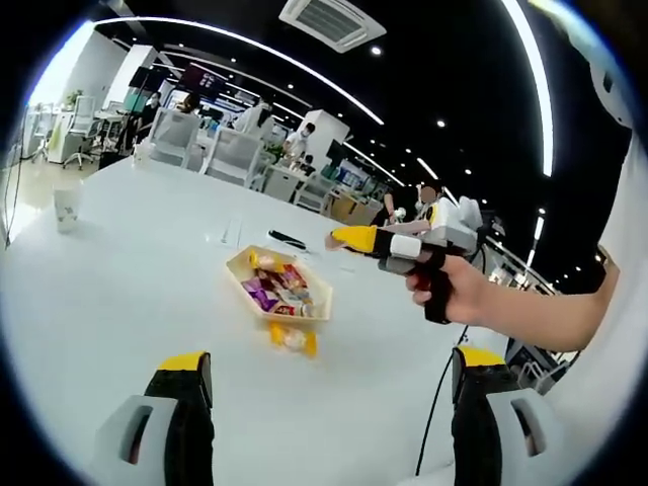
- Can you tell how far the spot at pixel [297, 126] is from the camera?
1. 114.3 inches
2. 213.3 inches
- 2. 213.3 inches
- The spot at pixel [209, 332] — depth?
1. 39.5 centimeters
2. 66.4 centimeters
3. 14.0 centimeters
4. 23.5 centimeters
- 4. 23.5 centimeters
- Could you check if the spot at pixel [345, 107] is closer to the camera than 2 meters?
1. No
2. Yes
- 1. No
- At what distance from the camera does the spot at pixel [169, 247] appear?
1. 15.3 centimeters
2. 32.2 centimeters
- 2. 32.2 centimeters
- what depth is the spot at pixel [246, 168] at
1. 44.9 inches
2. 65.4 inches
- 2. 65.4 inches
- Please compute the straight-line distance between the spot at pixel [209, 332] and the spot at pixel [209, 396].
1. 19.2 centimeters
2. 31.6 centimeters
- 1. 19.2 centimeters
